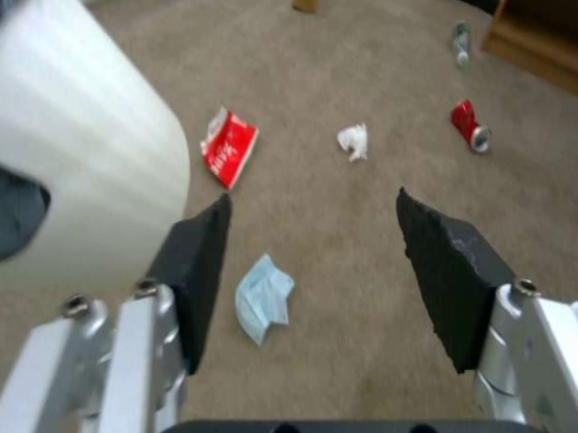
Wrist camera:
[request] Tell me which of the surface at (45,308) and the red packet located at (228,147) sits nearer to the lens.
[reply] the surface at (45,308)
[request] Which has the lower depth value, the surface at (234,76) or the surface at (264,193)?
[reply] the surface at (264,193)
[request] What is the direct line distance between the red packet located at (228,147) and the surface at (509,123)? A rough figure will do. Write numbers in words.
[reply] eighty-five centimetres
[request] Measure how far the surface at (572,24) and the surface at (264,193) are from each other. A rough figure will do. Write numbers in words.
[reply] one hundred nineteen centimetres
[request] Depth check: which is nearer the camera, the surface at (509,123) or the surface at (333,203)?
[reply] the surface at (333,203)
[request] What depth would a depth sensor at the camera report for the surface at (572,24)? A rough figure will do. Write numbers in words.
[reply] one hundred seven centimetres
